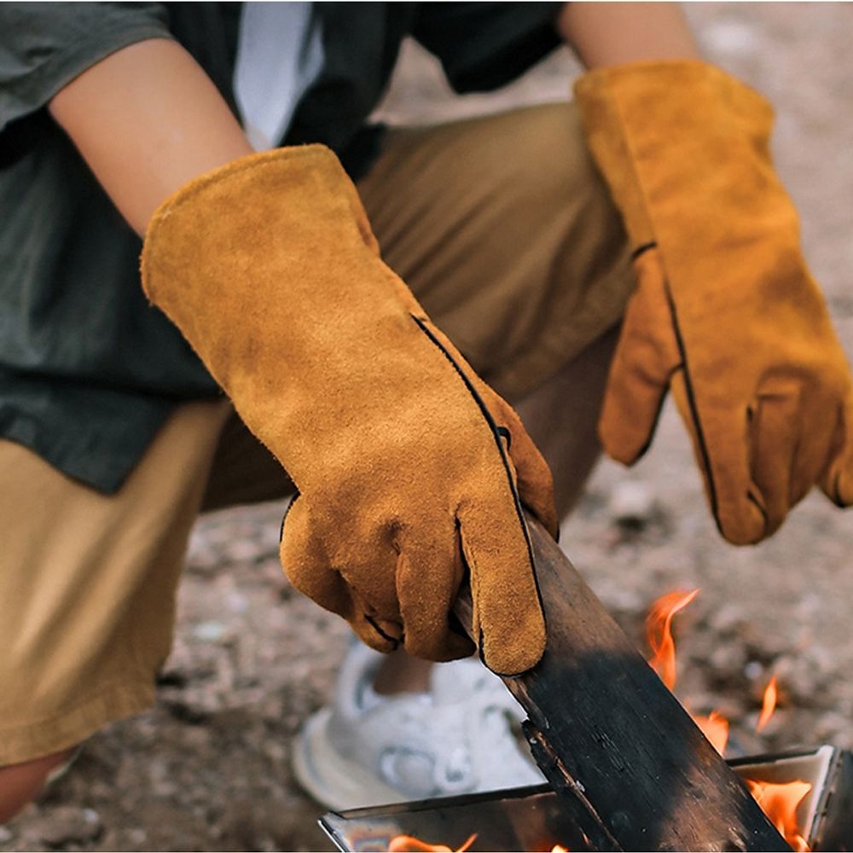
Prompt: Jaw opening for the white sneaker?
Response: Somewhere near 4.0 inches.

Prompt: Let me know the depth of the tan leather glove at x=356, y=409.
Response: 37.2 inches, roughly.

